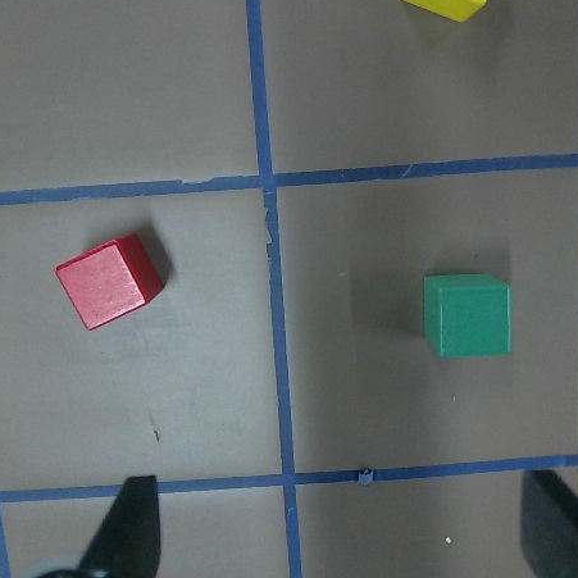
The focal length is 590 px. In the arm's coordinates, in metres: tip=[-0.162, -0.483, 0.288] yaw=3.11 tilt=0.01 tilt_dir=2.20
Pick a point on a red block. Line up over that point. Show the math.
Red block: pixel (113, 280)
Where the gripper would land: (305, 300)
Gap right in the picture ≈ -0.131 m
Gap up in the picture ≈ 0.025 m
Picture right, in the arm's axes = (cos(yaw), sin(yaw)) = (cos(3.11), sin(3.11)) = (-1.000, 0.032)
Picture up, in the arm's axes = (-sin(yaw), cos(yaw)) = (-0.032, -1.000)
Move = gap right * picture right + gap up * picture up = -0.131 * (-1.000, 0.032) + 0.025 * (-0.032, -1.000) = (0.130, -0.029) m
Goal = tip + move = (-0.162, -0.483) + (0.130, -0.029) = (-0.032, -0.512) m
Distance to move = sqrt(0.130^2 + (-0.029)^2) = 0.133 m
Lined up before the move (within 0.02 m)? 0.133 >= 0.02, so no
